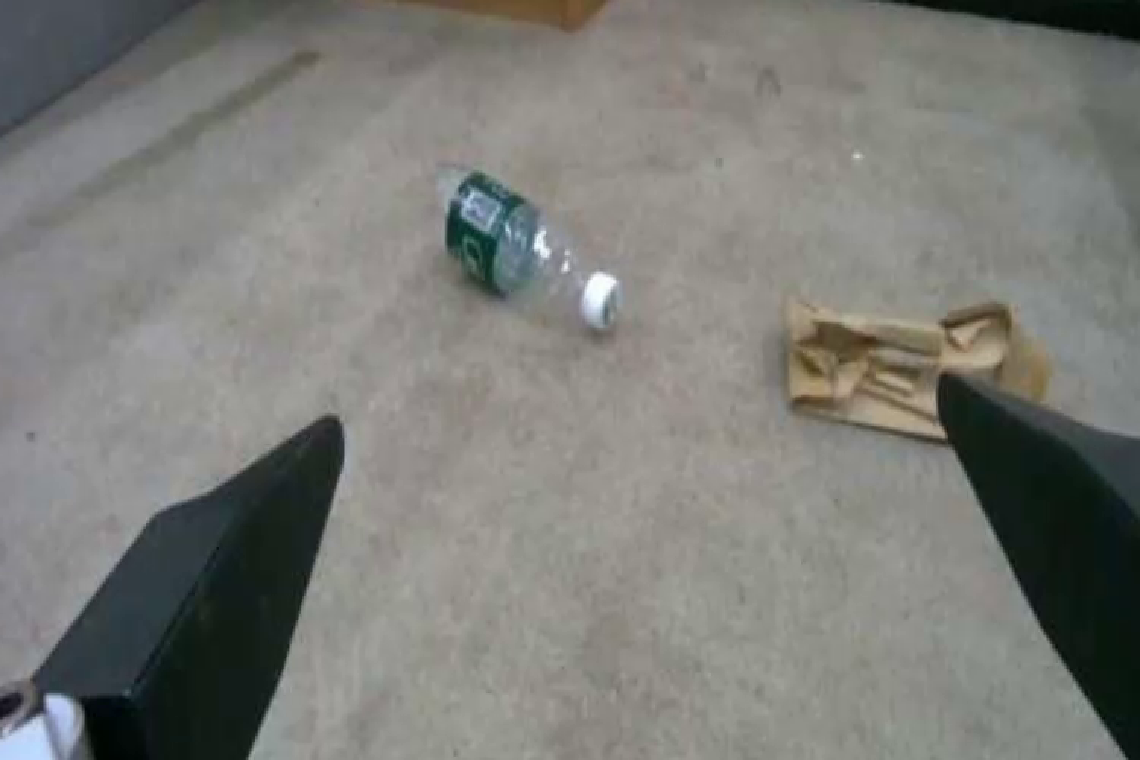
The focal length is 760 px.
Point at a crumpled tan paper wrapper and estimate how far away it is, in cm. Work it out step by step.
Pixel: (903, 367)
Edges: (786, 373), (1049, 373)
Apparent size = 1049 - 786 = 263 px
Real size ≈ 17.3 cm
Depth = focal length * real size / apparent size = 760 * 17.3 / 263 = 50.0 cm
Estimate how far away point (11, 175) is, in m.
0.744
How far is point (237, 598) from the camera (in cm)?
9.2
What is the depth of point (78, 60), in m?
0.895
